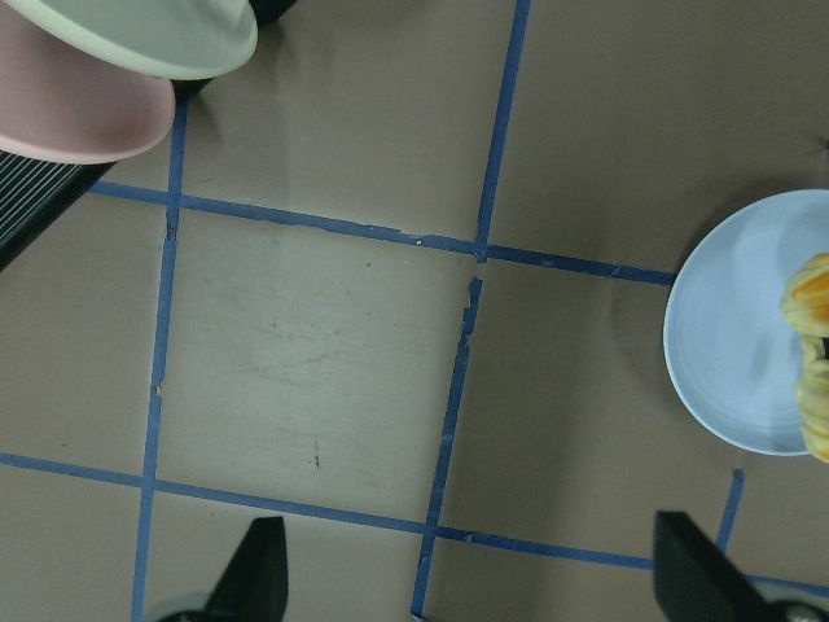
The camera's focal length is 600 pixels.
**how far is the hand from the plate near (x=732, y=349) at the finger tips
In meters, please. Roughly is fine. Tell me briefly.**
Something like 0.39 metres.

